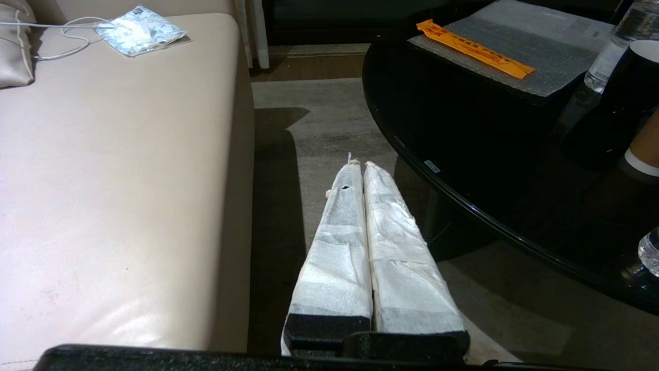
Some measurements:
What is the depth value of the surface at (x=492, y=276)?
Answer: 83 centimeters
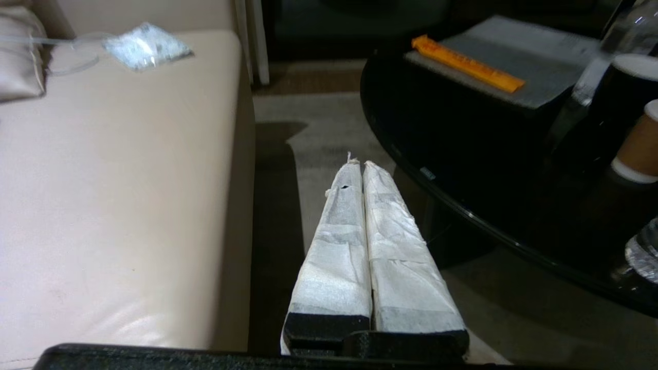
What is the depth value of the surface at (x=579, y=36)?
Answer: 88 centimeters
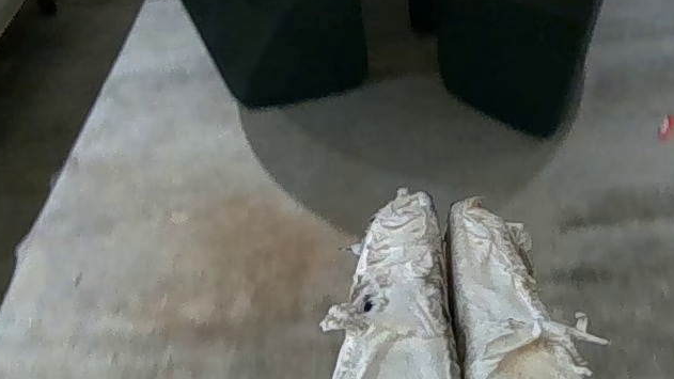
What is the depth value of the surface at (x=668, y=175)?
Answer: 100 centimeters
